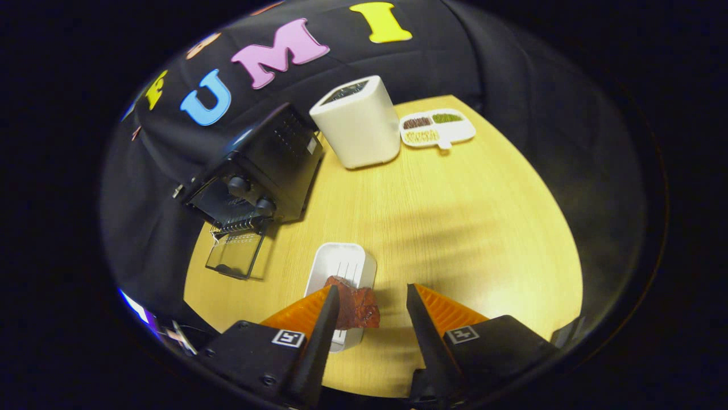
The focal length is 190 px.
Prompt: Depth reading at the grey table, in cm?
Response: not found

Prompt: Where in the image do you see the white divided dish, and how far from the camera (in cm)?
Response: [437, 129], 33.5 cm

Prompt: What's the camera's distance to the black toaster oven, in cm?
Response: 24.5 cm

